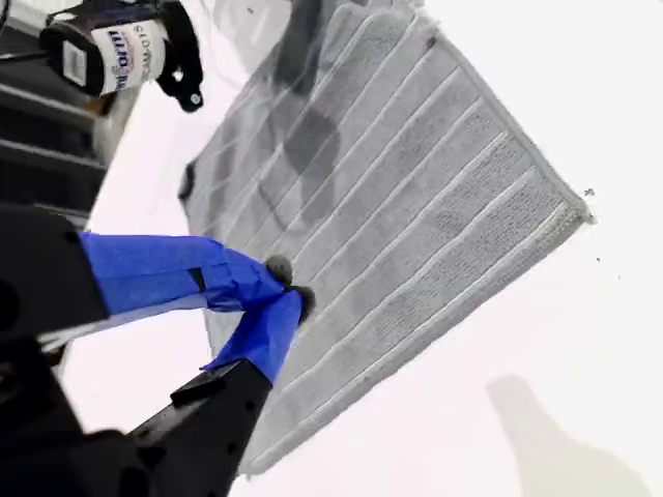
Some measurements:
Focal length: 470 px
- Pick the farther one: the point at (565, 379) or the point at (461, 241).
= point at (461, 241)
- Pick the farther one: the point at (623, 93) or the point at (473, 187).
= point at (473, 187)
- Pick the farther one: the point at (556, 128) or the point at (434, 182).
= point at (434, 182)
